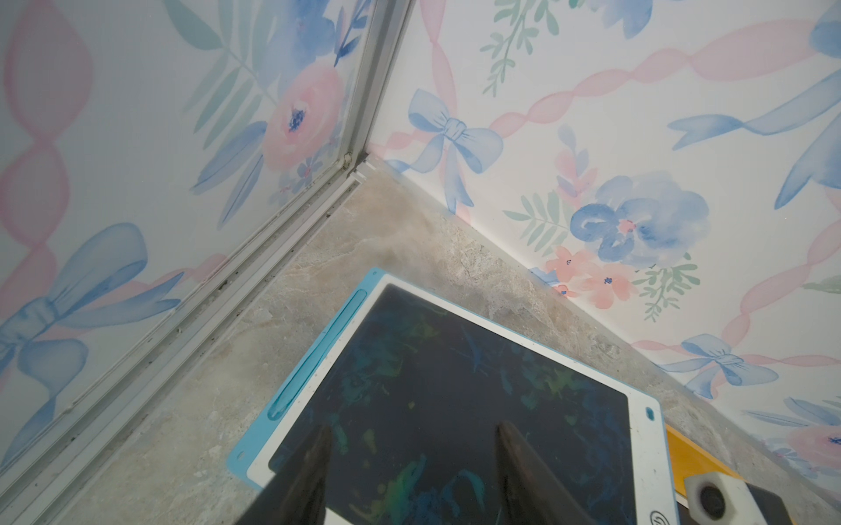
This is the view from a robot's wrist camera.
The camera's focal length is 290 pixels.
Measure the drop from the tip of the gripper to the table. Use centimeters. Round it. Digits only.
21
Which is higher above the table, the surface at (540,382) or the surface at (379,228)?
surface at (540,382)
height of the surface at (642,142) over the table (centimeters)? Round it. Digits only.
21
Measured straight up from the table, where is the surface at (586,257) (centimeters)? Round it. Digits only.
6
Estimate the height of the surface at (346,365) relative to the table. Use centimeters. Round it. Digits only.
8
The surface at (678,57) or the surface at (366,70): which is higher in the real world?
surface at (678,57)
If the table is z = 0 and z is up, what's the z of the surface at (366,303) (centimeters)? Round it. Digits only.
8
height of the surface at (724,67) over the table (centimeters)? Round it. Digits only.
29
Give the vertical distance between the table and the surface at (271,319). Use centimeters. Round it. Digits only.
0
